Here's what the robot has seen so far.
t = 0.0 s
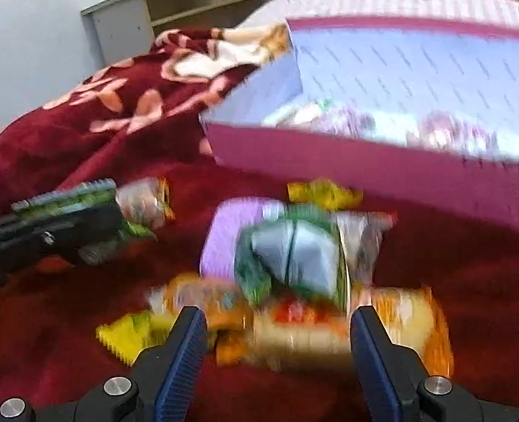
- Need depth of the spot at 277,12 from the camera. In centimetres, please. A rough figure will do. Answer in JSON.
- {"answer_cm": 102}
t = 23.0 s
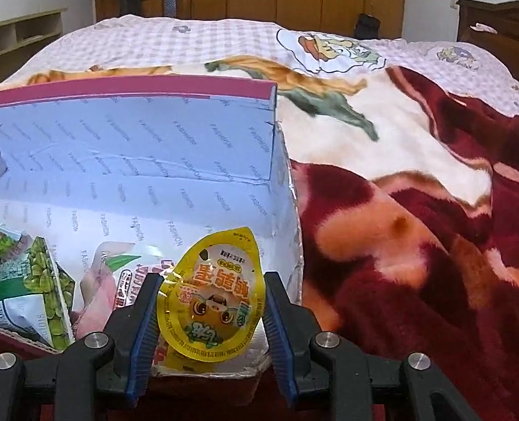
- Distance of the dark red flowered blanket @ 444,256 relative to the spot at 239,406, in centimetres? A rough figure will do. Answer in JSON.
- {"answer_cm": 14}
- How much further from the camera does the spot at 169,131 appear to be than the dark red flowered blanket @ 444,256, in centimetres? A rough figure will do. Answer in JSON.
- {"answer_cm": 5}
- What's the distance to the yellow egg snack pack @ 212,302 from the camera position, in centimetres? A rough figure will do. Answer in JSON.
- {"answer_cm": 10}
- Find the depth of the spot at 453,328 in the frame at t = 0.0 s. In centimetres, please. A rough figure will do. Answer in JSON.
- {"answer_cm": 14}
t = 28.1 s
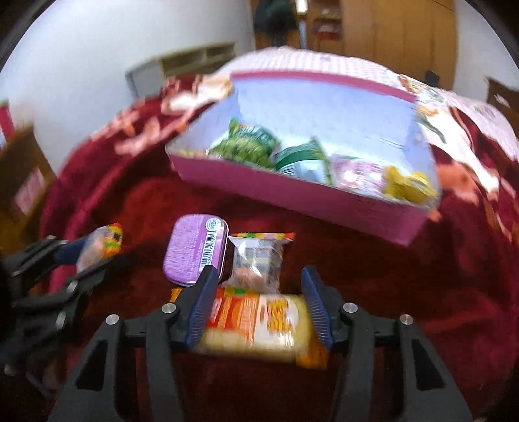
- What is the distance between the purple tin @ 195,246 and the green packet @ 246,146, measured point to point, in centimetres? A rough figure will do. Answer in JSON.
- {"answer_cm": 9}
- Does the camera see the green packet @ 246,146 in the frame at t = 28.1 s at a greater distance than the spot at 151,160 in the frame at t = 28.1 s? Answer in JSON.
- {"answer": false}
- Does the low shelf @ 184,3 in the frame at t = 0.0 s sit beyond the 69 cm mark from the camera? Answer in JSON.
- {"answer": true}
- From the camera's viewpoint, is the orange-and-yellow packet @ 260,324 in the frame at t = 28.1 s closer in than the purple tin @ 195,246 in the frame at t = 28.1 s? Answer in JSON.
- {"answer": true}
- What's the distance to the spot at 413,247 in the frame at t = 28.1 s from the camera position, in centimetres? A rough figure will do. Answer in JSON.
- {"answer_cm": 13}
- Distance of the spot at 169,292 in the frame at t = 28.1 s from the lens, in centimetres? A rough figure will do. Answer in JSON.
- {"answer_cm": 14}
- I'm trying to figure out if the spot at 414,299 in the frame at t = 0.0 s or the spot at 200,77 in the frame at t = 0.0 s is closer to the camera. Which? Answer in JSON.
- {"answer": "spot at 414,299 in the frame at t = 0.0 s"}
